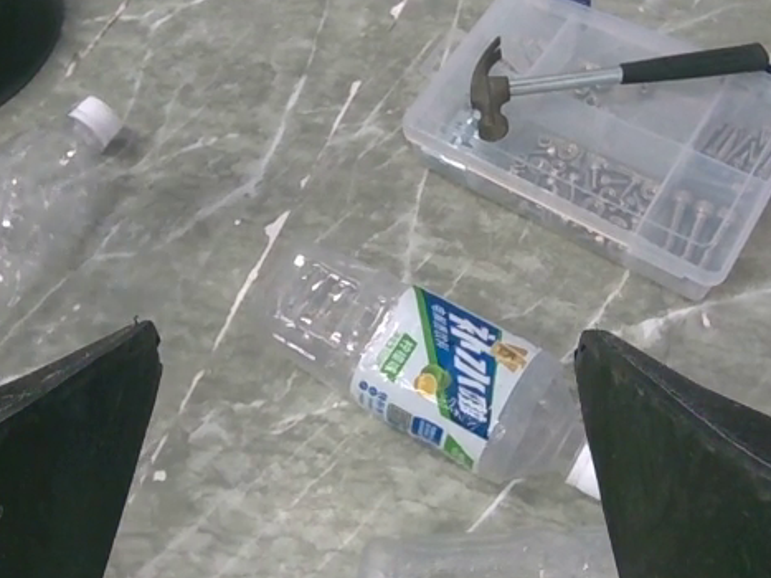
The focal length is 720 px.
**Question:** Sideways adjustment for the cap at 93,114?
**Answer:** Relative to the jaws, the side-to-side position of the cap at 93,114 is 21.2cm left.

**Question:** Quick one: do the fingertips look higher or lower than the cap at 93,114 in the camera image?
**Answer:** In the camera image, the fingertips appear lower than the cap at 93,114.

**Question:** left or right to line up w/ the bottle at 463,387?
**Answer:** To grasp the bottle at 463,387, the jaws have to slide right.

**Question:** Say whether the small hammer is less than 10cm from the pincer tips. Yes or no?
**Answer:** no

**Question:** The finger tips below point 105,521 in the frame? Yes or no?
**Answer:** No.

